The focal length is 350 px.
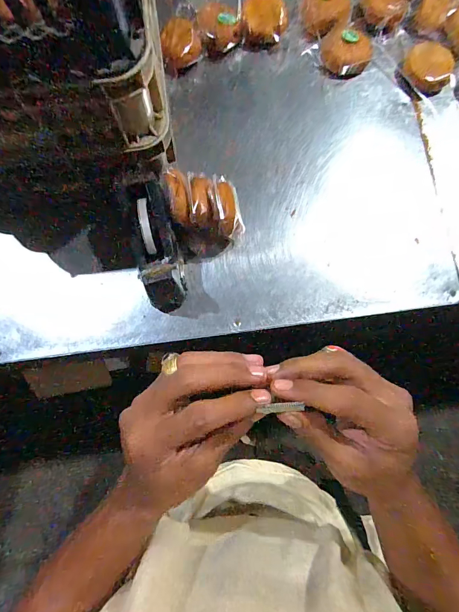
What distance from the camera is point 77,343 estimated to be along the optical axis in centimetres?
60.3

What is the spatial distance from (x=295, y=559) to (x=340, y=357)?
21.3 centimetres

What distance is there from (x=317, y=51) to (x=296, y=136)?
17.3cm

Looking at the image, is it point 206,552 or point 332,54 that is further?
point 332,54

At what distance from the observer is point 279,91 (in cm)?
70.5

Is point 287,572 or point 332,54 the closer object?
point 287,572

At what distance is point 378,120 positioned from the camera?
27.88 inches

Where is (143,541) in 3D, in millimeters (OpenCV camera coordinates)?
(-76, 207, 307)

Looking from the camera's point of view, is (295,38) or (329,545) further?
(295,38)

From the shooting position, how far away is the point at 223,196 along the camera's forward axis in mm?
565

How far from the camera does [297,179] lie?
26.39 inches

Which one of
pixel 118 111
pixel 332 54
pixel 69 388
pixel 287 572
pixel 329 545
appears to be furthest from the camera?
pixel 332 54

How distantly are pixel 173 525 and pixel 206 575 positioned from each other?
0.09 meters

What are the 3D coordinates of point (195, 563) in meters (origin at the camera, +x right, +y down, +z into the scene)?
(-0.030, 0.227, 0.309)

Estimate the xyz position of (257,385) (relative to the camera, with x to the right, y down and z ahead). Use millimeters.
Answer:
(19, 55, 238)

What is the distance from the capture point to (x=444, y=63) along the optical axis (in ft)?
2.26

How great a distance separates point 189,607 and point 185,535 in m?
0.10

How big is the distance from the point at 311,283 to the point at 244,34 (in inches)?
20.20

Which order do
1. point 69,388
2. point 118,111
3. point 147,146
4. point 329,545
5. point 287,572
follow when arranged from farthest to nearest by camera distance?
1. point 69,388
2. point 147,146
3. point 118,111
4. point 329,545
5. point 287,572

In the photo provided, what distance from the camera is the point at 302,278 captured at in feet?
2.09

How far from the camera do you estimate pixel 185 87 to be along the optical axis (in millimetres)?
697

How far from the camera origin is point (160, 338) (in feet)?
2.02

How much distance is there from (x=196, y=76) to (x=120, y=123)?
1.048 feet
